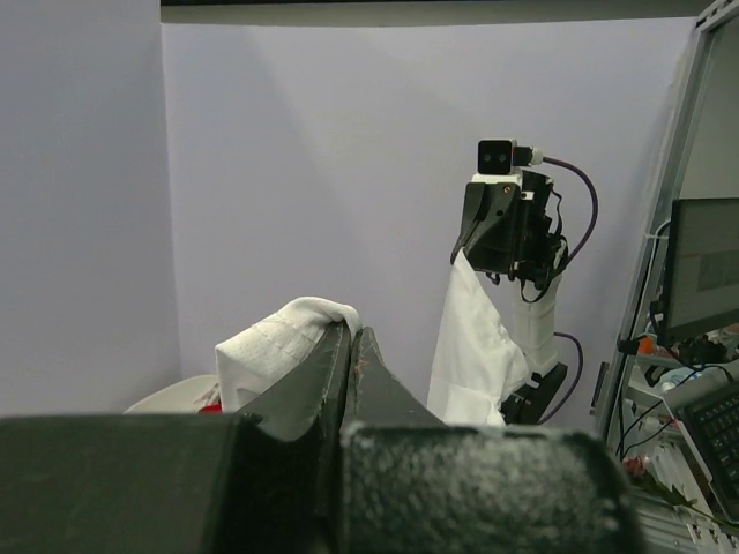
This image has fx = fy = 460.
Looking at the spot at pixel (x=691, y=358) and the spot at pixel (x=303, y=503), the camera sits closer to the spot at pixel (x=303, y=503).
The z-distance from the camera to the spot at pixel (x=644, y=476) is 42 inches.
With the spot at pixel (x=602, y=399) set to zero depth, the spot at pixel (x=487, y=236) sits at -14 inches.
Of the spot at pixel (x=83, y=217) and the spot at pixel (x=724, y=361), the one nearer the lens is the spot at pixel (x=724, y=361).
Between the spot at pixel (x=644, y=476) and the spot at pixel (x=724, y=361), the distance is 21 inches.
